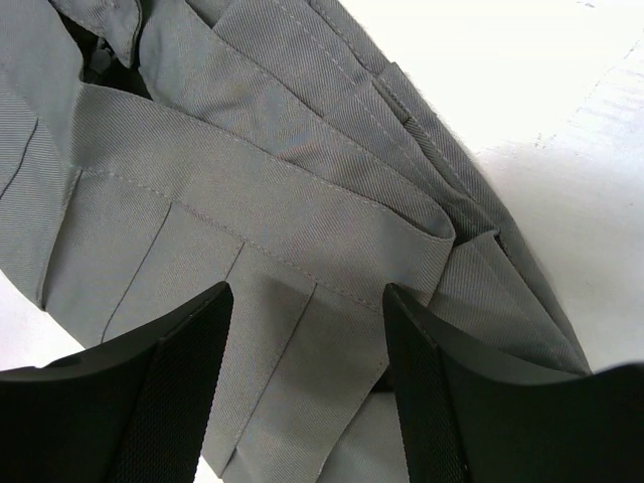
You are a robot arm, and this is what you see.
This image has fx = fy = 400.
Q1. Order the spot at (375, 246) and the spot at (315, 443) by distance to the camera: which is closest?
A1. the spot at (375, 246)

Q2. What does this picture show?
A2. Two black gripper fingers are positioned over a grey piece of stitched fabric lying on a white surface.

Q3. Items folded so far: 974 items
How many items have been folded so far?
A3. So far, 974 items have been folded.

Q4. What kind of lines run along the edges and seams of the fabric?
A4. Lines of stitching

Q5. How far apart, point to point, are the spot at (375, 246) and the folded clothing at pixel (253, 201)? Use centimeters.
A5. 5.4 cm

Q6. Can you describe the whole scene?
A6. A grey, layered piece of fabric with stitched seams lies diagonally across a white surface. Two dark gripper fingers reach in from the bottom of the view, one on the left and one on the right.

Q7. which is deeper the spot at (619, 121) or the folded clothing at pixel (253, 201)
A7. the folded clothing at pixel (253, 201)

